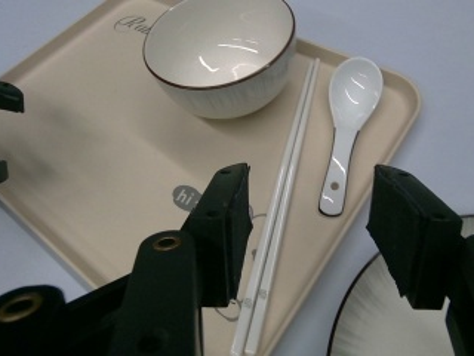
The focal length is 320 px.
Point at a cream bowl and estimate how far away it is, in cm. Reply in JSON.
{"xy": [221, 42], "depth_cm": 28.8}
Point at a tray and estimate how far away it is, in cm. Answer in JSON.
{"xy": [113, 157], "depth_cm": 27.4}
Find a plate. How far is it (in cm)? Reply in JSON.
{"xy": [379, 328], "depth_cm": 18.9}
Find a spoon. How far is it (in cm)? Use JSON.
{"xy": [356, 88], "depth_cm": 26.2}
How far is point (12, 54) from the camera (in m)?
0.37
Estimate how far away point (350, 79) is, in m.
0.26
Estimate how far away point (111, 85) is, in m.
0.32
